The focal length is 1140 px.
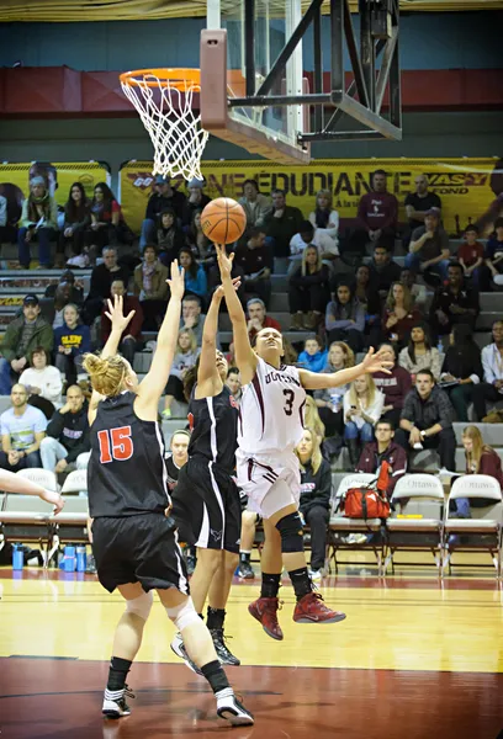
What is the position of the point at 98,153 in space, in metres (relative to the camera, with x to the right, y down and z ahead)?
(-2.72, -3.84, 20.27)

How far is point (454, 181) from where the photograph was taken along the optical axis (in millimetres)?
17469

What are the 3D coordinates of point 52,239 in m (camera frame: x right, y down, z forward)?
(-3.17, -2.07, 18.20)

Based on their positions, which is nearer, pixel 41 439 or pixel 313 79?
pixel 313 79

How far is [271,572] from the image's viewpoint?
6844mm

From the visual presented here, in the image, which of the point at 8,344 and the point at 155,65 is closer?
the point at 8,344

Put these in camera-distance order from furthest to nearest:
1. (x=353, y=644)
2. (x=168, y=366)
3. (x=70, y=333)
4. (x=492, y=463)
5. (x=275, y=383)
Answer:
(x=70, y=333) → (x=492, y=463) → (x=353, y=644) → (x=275, y=383) → (x=168, y=366)

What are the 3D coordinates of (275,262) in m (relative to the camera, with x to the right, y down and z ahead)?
(0.37, -1.65, 17.69)

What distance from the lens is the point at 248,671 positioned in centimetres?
685

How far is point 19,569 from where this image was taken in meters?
12.2

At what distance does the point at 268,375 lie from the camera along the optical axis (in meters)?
6.60

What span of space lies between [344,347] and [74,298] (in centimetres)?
463

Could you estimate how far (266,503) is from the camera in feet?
21.8

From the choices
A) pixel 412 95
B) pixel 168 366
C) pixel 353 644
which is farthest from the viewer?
pixel 412 95

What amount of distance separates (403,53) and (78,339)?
7.56m

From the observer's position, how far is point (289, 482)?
6.71 m

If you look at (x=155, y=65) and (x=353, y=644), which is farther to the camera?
(x=155, y=65)

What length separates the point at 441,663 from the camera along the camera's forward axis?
7.12 m

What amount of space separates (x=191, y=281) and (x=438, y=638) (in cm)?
913

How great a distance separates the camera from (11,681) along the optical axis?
6488mm

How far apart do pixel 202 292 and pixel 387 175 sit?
12.1 feet

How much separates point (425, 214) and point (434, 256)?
2.25 feet

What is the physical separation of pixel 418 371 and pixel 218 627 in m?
7.79
